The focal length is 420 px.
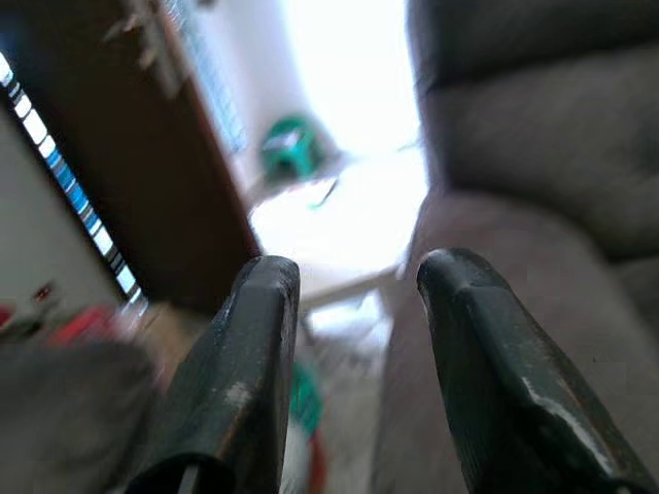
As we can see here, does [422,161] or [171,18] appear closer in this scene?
[422,161]

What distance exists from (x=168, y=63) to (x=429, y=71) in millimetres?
610

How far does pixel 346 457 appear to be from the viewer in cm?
85.6

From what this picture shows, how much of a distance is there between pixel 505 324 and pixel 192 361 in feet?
0.162

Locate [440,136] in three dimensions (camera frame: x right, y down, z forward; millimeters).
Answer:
(186, -183, 688)

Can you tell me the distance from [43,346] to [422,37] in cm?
77.0

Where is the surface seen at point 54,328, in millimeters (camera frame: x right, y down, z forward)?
(-570, 172, 864)

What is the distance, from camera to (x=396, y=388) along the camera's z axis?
34.3cm

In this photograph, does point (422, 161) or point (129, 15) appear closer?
point (422, 161)

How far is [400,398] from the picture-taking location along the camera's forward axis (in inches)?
13.09

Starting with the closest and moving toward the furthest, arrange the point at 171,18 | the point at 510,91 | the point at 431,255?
the point at 431,255, the point at 510,91, the point at 171,18

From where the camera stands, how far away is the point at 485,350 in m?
0.064

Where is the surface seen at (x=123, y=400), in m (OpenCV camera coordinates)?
(-0.255, 0.193, 0.516)

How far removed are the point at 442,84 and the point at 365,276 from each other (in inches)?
15.93

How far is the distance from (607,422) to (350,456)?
2.945ft

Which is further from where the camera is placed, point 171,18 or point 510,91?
point 171,18

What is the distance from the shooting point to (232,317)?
0.068 meters

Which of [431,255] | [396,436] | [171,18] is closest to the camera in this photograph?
[431,255]

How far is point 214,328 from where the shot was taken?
0.069 meters

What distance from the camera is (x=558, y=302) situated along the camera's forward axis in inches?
16.00

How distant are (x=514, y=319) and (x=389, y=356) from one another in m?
0.329

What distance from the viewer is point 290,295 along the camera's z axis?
0.085 meters

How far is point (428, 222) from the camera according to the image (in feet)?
2.143
